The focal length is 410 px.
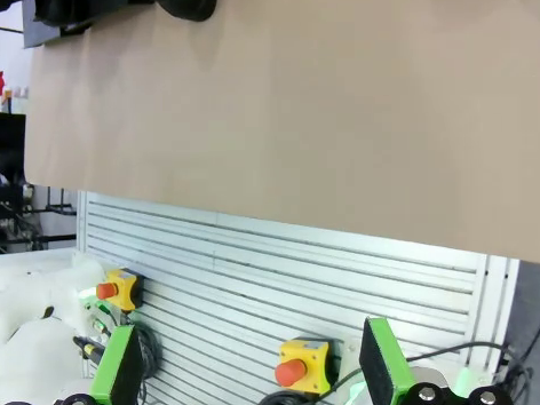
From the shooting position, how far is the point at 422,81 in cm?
42.9

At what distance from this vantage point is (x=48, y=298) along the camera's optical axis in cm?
86.2

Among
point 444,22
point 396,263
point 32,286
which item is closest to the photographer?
point 444,22

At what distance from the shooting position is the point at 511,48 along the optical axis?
0.37 m

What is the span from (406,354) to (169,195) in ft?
1.48

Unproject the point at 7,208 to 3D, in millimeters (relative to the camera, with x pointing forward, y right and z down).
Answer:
(2764, -2023, 37)

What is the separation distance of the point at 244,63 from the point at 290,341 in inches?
17.33

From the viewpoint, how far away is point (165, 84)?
0.66 meters

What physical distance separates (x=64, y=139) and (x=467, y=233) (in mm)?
830

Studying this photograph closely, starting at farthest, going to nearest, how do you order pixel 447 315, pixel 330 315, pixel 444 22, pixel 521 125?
pixel 330 315 > pixel 447 315 > pixel 444 22 > pixel 521 125

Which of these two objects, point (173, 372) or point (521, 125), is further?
point (173, 372)

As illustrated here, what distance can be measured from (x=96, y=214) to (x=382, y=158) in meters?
0.82

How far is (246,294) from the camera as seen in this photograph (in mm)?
753

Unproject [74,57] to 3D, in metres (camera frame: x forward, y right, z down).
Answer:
(0.828, -0.436, -0.332)

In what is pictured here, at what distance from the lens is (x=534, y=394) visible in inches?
42.73

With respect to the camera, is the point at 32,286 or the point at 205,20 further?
the point at 32,286

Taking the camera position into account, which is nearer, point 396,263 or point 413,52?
point 413,52

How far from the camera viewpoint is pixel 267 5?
0.54 metres

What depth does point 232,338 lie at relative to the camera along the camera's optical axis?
30.59 inches

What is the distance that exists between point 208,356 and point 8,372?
3.320ft

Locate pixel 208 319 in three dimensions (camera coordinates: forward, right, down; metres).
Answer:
(0.811, -0.122, 0.237)

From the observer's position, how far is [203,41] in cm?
60.7

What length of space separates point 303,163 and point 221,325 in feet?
1.38
